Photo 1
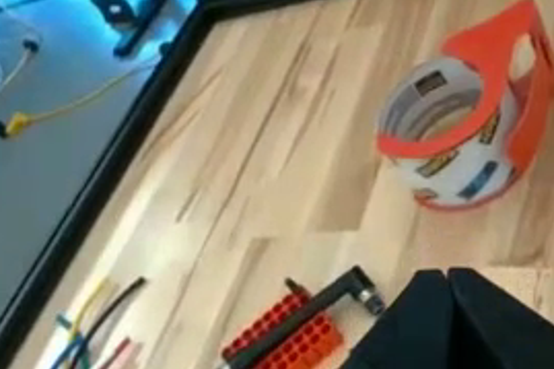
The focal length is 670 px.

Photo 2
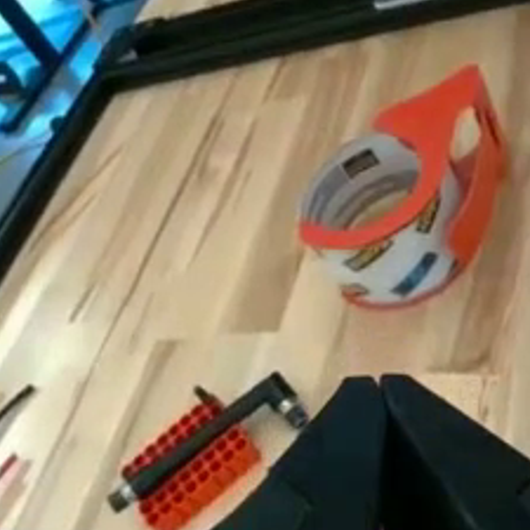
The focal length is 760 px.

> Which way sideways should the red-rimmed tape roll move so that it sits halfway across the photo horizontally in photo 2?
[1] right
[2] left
[2] left
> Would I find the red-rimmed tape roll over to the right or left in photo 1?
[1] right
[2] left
[1] right
